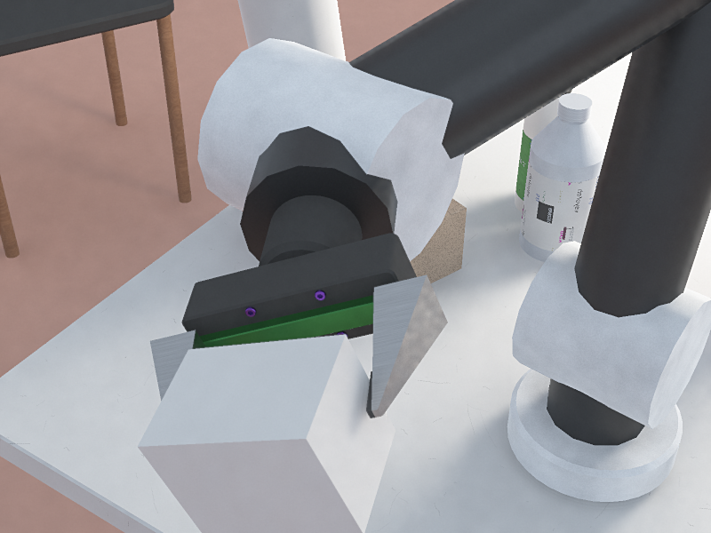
what depth is the point at (311, 37) at 0.860 m
Which is at less depth: the block seen at (271, 438) or the bottle seen at (561, 178)? The block
Say how far the bottle seen at (561, 178) is from the point at (311, 37). 0.265 m
